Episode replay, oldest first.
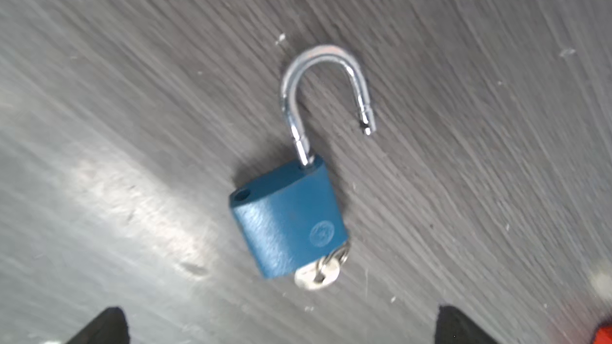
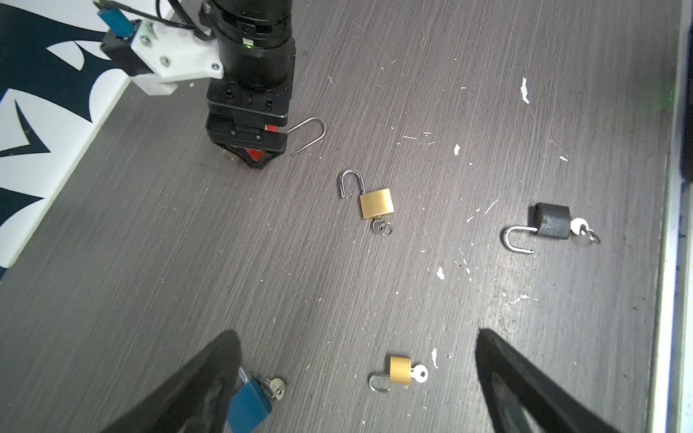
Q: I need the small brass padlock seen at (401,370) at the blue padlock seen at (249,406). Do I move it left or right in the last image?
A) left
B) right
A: A
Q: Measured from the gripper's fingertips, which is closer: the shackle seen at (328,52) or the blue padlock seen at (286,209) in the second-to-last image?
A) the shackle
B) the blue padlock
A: B
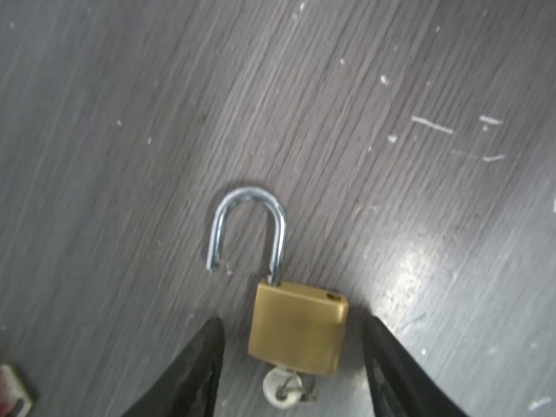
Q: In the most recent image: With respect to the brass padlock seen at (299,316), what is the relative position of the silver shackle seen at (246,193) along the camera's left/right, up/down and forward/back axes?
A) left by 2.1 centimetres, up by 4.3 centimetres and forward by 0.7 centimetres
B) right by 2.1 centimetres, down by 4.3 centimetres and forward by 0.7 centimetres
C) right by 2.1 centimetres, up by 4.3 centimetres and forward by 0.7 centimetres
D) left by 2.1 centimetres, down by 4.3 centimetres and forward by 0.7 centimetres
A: A
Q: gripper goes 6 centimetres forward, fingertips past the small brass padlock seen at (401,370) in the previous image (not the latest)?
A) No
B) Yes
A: A
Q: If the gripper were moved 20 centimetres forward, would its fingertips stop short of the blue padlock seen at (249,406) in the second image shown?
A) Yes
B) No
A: B
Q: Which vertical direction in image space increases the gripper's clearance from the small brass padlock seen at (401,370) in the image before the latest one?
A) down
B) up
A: B
